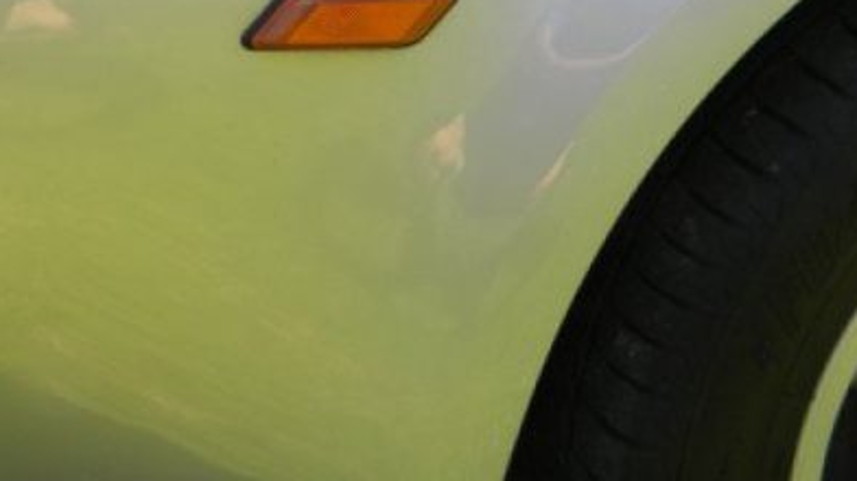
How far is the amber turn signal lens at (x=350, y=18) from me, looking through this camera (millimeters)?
The amber turn signal lens at (x=350, y=18) sits about 1055 millimeters away.
